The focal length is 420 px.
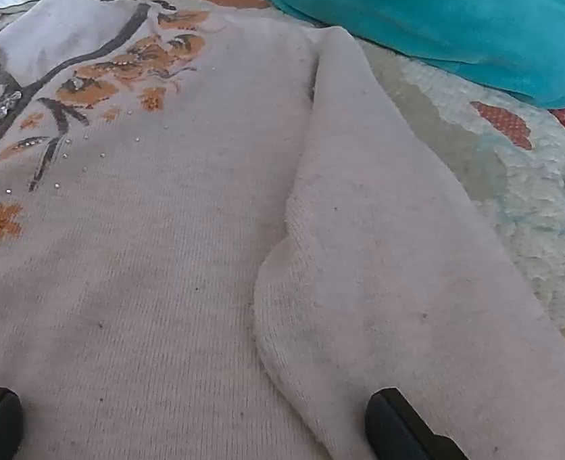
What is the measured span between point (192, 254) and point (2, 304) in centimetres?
6.5

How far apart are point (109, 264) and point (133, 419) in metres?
0.053

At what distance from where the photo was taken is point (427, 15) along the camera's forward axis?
0.953ft

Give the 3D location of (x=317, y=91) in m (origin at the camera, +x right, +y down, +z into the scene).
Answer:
(0.021, -0.073, 0.213)

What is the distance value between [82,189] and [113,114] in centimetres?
5.5

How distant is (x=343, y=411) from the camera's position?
103 millimetres

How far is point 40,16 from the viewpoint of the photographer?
24.1cm

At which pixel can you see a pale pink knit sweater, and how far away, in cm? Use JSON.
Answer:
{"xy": [133, 293], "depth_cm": 12.2}

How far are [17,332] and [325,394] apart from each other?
9.1 cm

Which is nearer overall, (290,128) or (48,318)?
(48,318)

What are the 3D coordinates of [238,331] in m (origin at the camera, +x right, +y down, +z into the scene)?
(-0.013, 0.030, 0.122)

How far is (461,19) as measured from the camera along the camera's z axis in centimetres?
28.5

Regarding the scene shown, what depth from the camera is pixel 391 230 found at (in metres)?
0.143

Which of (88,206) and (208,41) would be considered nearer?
(88,206)

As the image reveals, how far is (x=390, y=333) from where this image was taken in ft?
0.387

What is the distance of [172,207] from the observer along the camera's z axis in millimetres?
150

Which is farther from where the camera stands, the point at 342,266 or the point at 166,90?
the point at 166,90

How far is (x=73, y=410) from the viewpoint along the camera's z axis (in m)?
0.092
